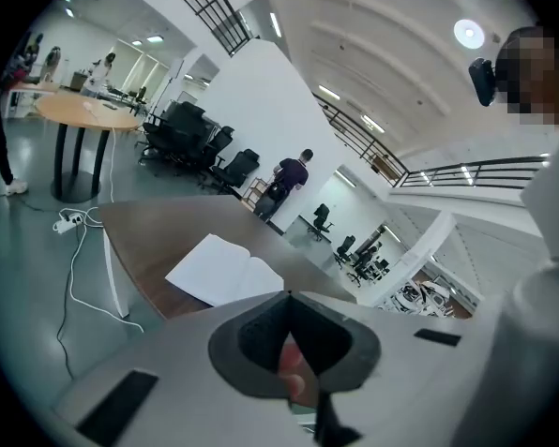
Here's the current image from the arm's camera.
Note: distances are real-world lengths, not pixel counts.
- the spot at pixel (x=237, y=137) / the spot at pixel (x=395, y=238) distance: 6.89 meters
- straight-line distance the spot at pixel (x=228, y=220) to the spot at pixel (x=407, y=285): 2.61 meters
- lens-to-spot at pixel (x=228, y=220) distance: 0.68 meters
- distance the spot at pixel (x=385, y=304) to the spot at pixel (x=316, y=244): 2.82 meters
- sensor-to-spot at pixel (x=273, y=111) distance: 2.48 meters
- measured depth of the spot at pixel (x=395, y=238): 5.06 meters
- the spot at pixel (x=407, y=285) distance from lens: 1.60 meters
